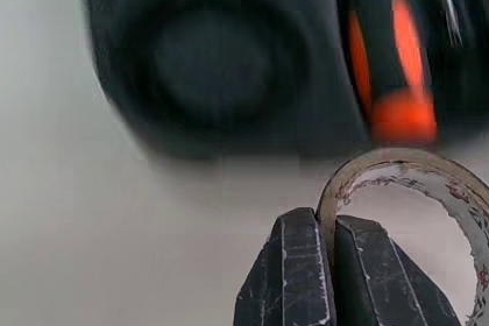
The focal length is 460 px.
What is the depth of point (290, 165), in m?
0.16
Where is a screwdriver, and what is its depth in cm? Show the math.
Position in the image: (385, 41)
Opposite edges: (349, 47), (419, 33)
Apparent size = √((419 − 349)² + (47 − 33)²) = 71 px
Actual size ≈ 2.3 cm
Distance = focal length × actual size / apparent size = 460 × 2.3 / 71 = 14.9 cm
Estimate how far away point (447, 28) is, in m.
0.17
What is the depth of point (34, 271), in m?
0.13
